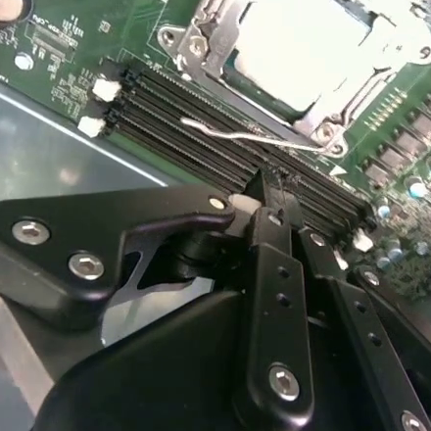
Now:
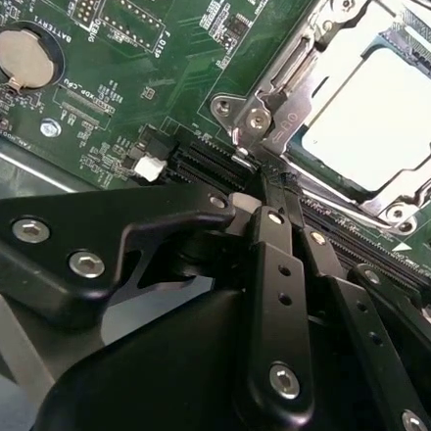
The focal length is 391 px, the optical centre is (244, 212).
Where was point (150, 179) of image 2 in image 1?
[107, 100]
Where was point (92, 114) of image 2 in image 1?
[59, 47]
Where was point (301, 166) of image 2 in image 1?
[238, 89]
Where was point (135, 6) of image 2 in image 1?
out of view
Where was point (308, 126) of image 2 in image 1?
[238, 50]
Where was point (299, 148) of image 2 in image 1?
[233, 71]
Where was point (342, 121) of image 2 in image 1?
[266, 45]
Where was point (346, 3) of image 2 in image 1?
out of view
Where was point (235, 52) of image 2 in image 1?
out of view
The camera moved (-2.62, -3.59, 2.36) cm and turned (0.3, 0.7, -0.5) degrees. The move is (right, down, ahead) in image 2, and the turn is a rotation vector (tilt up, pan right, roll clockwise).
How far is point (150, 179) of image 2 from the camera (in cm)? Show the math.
Same point in image 1: (107, 100)
Lens distortion: small
Without the rotation = (107, 100) rotated by (-0.3, -0.7, 0.5) degrees = (103, 101)
Disparity in y = 101 - 179 = -78 px
Pixels from centre = 101 - 212 = -111 px
Depth = (focal length * move down - pixels from centre * move ahead) / disparity = (391 * (-3.59) - (-111) * 2.36) / (-78) = (-1403.69 - (-261.96)) / (-78) = -1141.73 / (-78) = 14.6 cm
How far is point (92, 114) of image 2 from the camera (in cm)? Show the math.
Same point in image 1: (59, 47)
Lens distortion: small
Without the rotation = (59, 47) rotated by (-0.3, -0.7, 0.5) degrees = (55, 47)
Disparity in y = 47 - 114 = -67 px
Pixels from centre = 47 - 212 = -165 px
Depth = (focal length * move down - pixels from centre * move ahead) / disparity = (391 * (-3.59) - (-165) * 2.36) / (-67) = (-1403.69 - (-389.4)) / (-67) = -1014.29 / (-67) = 15.1 cm
